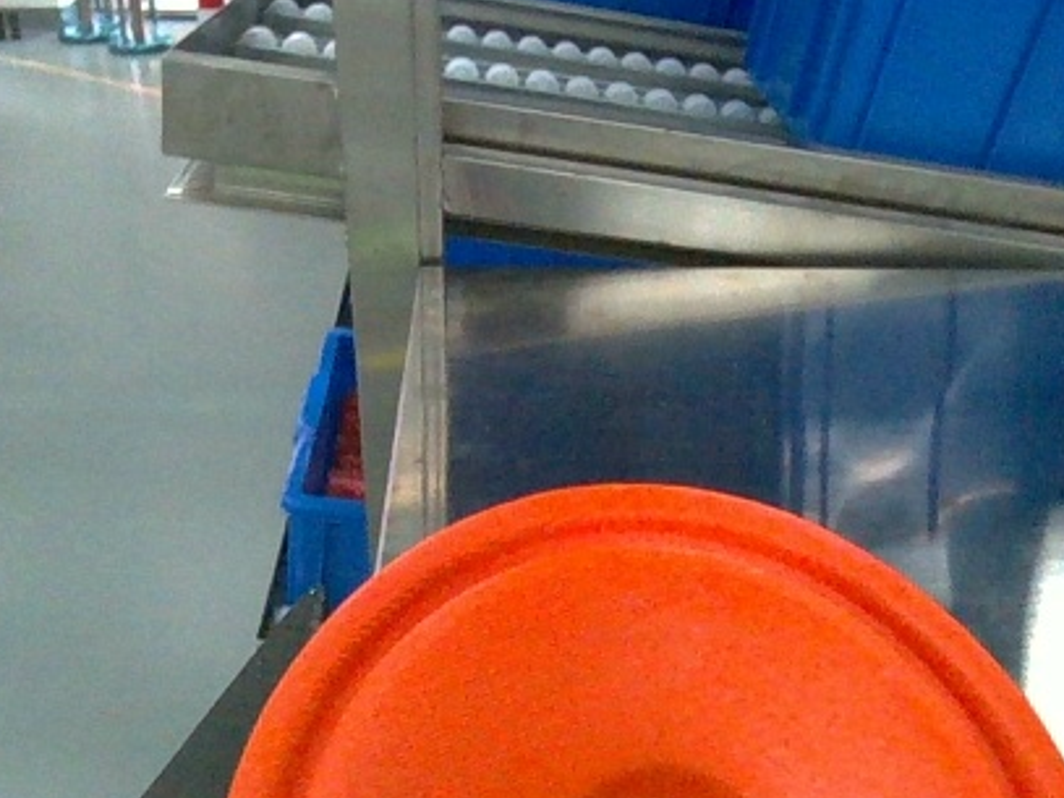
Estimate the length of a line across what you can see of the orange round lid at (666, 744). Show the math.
Physical span ≈ 5.1 cm
Opposite edges: (249, 744), (1052, 744)
Apparent span = 1052 − 249 = 803 px
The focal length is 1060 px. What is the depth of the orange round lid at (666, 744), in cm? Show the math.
Distance = focal length × physical span ÷ apparent span = 1060 × 5.1 ÷ 803 = 6.7 cm
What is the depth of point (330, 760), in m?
0.066
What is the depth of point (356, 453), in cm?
118.6
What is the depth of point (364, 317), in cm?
73.4
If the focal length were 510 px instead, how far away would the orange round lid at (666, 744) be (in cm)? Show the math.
Distance = focal length × physical span ÷ apparent span = 510 × 5.1 ÷ 803 = 3.2 cm
